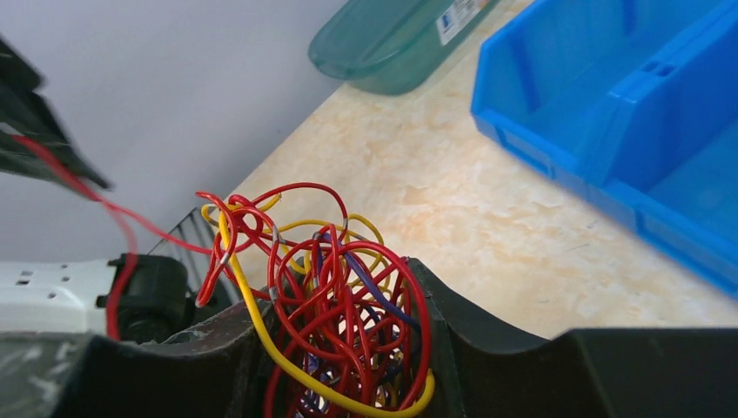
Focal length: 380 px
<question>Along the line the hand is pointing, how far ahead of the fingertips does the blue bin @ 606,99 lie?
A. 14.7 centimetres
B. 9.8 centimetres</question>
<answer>A</answer>
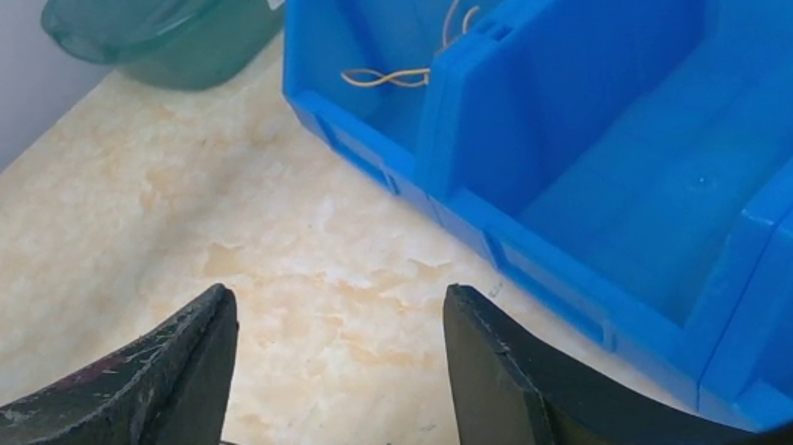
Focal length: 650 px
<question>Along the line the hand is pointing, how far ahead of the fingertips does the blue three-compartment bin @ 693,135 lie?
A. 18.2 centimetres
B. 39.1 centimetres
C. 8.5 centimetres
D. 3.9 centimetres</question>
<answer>A</answer>
